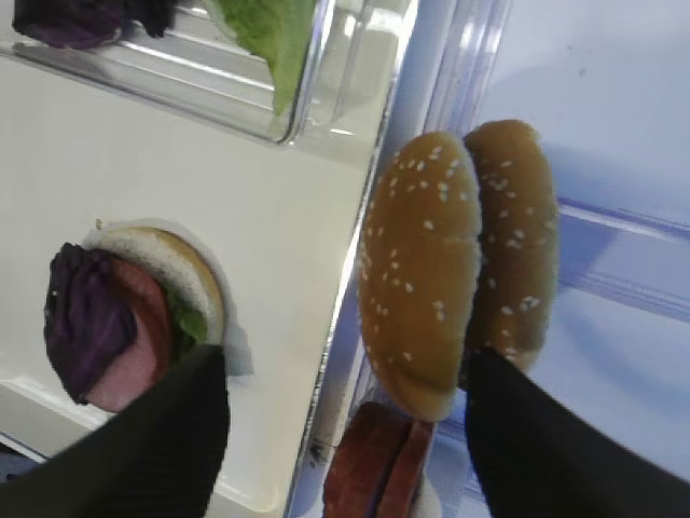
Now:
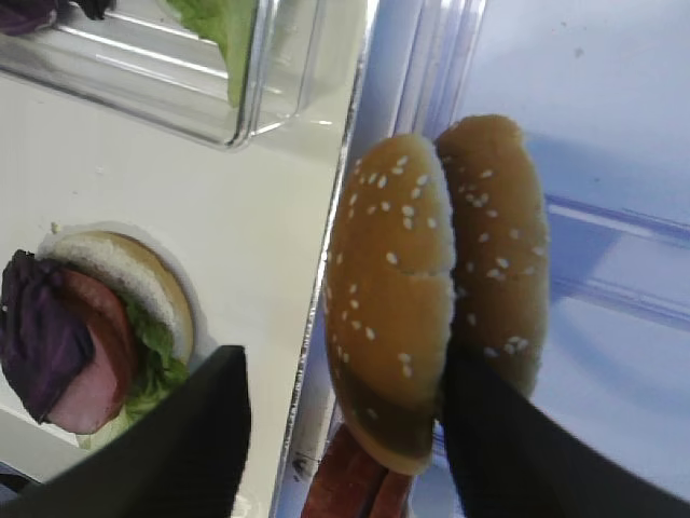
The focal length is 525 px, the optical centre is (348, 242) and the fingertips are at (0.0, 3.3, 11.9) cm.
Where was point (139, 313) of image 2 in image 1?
[177, 301]
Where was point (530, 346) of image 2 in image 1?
[541, 306]
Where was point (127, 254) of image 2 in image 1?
[169, 246]
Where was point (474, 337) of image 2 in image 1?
[493, 298]
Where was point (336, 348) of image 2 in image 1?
[374, 307]
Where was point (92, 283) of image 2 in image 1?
[136, 271]
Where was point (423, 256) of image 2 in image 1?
[455, 223]
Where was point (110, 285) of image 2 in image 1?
[152, 275]
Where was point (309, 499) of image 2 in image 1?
[332, 469]
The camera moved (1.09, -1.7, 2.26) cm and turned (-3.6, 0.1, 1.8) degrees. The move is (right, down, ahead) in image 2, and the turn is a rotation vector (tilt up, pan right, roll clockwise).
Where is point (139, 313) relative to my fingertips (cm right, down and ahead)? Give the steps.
Same point in image 1: (177, 301)
Lens distortion: small
With the camera's turn undone = (177, 301) rotated by (3.6, -0.1, -1.8) degrees = (178, 273)
Parallax in y = 273 - 313 = -40 px
Pixels from centre = 273 - 242 = 31 px
Depth = (focal length * move down - pixels from centre * move ahead) / parallax = (525 * (-1.7) - 31 * 2.26) / (-40) = (-892.5 - 70.06) / (-40) = -962.56 / (-40) = 24.1 cm
Right of the camera = (x - centre x) * depth / focal length = (139 - 348) * 24.1 / 525 = -9.6 cm
Down from the camera = (y - centre y) * depth / focal length = (313 - 242) * 24.1 / 525 = 3.3 cm
From the fingertips = (right, down, depth) - fingertips = (-9.6, 3.3, 24.1) - (0.0, 3.3, 11.9) = (-9.6, 0.0, 12.2) cm
Is that point where the fingertips would close? no
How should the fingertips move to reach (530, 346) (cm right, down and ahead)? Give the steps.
Same point in image 1: (541, 306)
Lens distortion: small
With the camera's turn undone = (541, 306) rotated by (3.6, -0.1, -1.8) degrees = (540, 267)
Parallax in y = 267 - 346 = -79 px
Pixels from centre = 267 - 242 = 25 px
Depth = (focal length * move down - pixels from centre * move ahead) / parallax = (525 * (-1.7) - 25 * 2.26) / (-79) = (-892.5 - 56.5) / (-79) = -949 / (-79) = 12.0 cm
Right of the camera = (x - centre x) * depth / focal length = (530 - 348) * 12.0 / 525 = 4.2 cm
Down from the camera = (y - centre y) * depth / focal length = (346 - 242) * 12.0 / 525 = 2.4 cm
From the fingertips = (right, down, depth) - fingertips = (4.2, 2.4, 12.0) - (0.0, 3.3, 11.9) = (4.2, -0.9, 0.1) cm
Is that point where the fingertips would close? maybe
